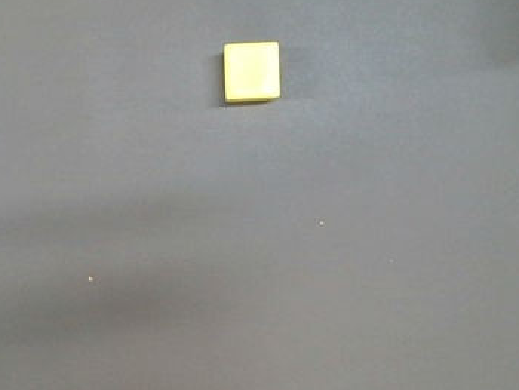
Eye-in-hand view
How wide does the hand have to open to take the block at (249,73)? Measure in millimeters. 51 mm, roughly.
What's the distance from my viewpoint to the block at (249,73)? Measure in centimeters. Around 51.1 cm.
